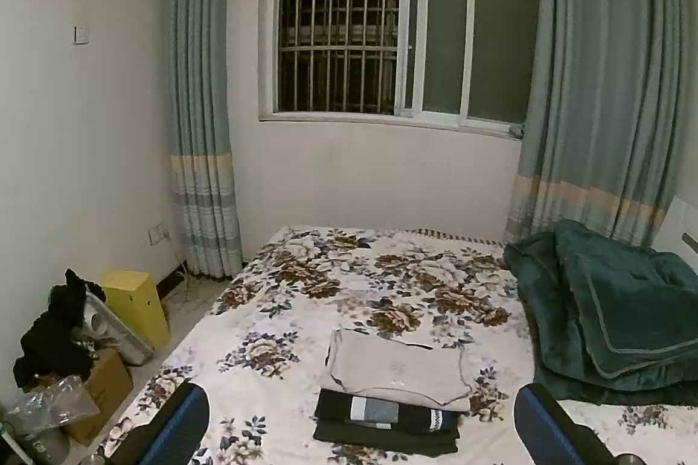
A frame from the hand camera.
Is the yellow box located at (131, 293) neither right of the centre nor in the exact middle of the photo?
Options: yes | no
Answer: yes
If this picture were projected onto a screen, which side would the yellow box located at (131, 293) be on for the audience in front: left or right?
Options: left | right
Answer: left
